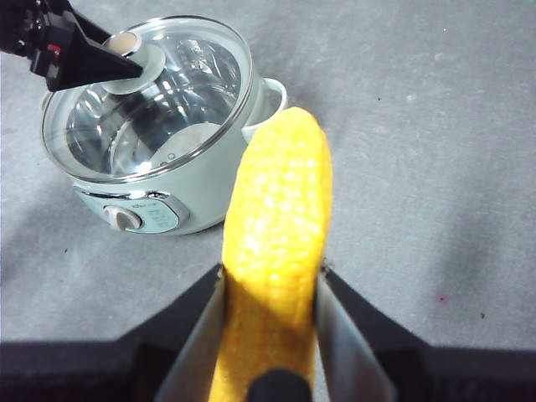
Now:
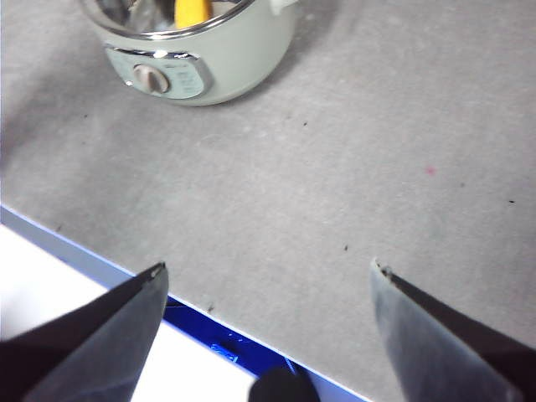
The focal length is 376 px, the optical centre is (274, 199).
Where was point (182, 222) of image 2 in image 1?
hidden
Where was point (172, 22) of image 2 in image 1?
[156, 149]
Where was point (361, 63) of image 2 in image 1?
[350, 176]
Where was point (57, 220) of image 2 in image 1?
hidden
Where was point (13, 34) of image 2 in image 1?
[5, 168]
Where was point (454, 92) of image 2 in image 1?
[456, 202]
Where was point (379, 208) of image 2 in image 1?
hidden
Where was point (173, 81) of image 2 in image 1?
[145, 218]
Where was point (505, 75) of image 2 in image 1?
[512, 180]
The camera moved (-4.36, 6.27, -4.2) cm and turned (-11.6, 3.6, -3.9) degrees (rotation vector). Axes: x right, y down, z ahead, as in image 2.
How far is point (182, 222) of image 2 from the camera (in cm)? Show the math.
Match in image 1: hidden, so can't triangulate
Depth ≈ 44.9 cm
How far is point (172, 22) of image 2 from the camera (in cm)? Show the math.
Match in image 1: (156, 149)
Lens distortion: small
With the camera's turn undone = (156, 149) rotated by (11.6, -3.6, 3.9) degrees = (129, 57)
Disparity in x = 129 − 172 = -43 px
Pixels from centre = 129 − 274 = -145 px
Depth = (focal length × move right − pixels from centre × move ahead) ÷ disparity = (376 × (-4.36) − (-145) × (-4.2)) ÷ (-43) = (-1639.36 − 609) ÷ (-43) = -2248.36 ÷ (-43) = 52.3 cm
